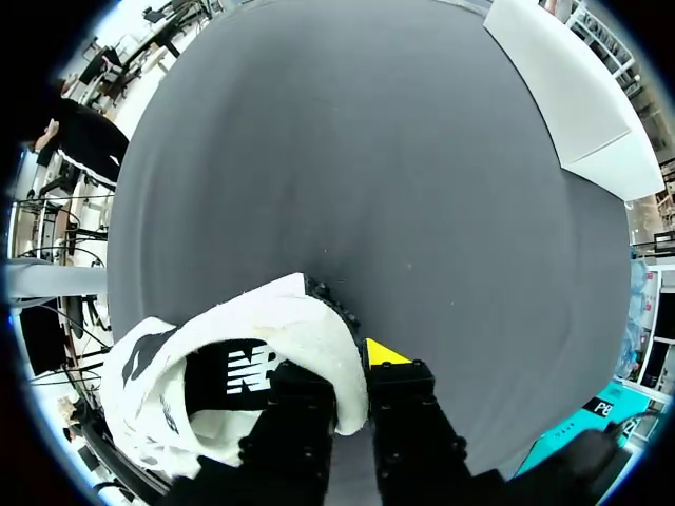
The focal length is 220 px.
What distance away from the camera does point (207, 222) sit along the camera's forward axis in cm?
17.9

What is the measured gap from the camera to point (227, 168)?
0.596 feet

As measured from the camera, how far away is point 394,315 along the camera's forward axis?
173mm

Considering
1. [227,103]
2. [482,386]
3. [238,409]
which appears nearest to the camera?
[238,409]

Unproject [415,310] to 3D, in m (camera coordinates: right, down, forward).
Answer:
(0.050, 0.041, 0.172)

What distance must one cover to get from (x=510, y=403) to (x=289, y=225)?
303 mm

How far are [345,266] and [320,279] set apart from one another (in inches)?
0.91

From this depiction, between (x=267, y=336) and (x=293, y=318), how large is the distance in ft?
0.044

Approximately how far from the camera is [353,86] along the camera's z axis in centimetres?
18.3

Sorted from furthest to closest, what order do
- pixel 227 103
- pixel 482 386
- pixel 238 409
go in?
pixel 227 103
pixel 482 386
pixel 238 409

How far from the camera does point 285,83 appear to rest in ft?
0.610

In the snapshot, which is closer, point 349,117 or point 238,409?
point 238,409

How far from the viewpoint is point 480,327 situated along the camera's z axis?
170 millimetres

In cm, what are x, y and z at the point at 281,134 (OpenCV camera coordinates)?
(-7.0, -12.1, 18.2)

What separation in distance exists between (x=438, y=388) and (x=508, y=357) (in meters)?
0.082

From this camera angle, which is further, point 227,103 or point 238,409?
point 227,103

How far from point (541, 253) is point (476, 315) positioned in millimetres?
105

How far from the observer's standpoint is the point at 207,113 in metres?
0.188

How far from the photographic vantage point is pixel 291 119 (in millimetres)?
182

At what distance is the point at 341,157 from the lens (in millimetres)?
179

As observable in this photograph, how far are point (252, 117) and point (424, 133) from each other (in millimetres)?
179

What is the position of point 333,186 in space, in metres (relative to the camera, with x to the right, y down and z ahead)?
(-0.016, -0.062, 0.178)

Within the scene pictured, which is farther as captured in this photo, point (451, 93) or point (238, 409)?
point (451, 93)
